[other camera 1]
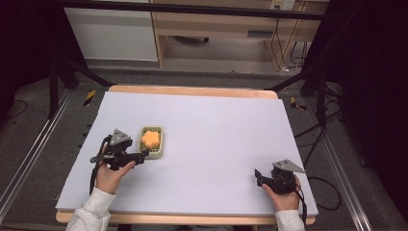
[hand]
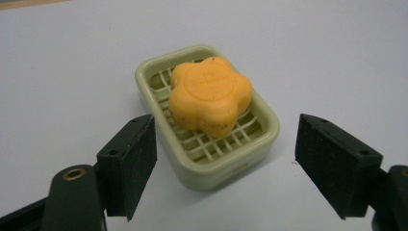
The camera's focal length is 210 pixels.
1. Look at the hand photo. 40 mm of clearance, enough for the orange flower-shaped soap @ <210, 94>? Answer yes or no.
no
